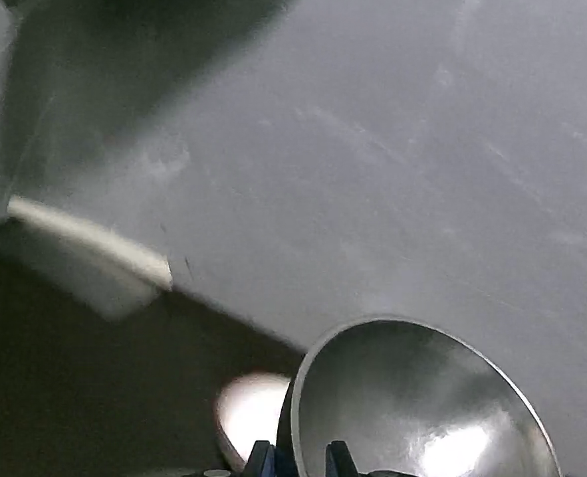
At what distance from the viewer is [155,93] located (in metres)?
0.437

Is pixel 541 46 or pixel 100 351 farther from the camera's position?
pixel 100 351

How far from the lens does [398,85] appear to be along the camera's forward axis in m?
0.365

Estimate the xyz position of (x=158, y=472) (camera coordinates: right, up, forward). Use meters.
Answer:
(-0.086, -0.143, 0.278)

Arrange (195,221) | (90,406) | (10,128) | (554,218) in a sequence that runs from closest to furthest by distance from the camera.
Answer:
(90,406) → (554,218) → (195,221) → (10,128)

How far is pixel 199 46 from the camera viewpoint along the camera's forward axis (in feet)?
1.347

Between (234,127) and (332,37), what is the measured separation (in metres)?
0.114

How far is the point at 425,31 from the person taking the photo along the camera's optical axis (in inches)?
13.64

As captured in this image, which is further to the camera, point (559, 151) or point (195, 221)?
point (195, 221)

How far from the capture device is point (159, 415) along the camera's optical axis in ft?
1.060

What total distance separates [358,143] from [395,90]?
5.3 centimetres

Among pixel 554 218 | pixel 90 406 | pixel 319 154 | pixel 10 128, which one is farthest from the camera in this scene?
pixel 10 128

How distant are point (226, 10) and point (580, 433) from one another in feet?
1.612

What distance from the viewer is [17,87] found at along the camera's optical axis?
49.3cm

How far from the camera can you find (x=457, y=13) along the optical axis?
0.334m

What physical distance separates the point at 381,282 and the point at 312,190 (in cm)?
9.6

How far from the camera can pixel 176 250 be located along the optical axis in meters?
0.477

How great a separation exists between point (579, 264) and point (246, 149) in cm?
29.0

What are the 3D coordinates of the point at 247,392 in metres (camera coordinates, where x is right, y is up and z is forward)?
(-0.031, -0.103, 0.320)

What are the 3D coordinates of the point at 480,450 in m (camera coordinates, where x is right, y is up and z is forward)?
(0.086, -0.094, 0.200)

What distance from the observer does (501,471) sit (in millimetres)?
191

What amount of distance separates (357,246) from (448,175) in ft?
0.318

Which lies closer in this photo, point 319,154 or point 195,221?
point 319,154
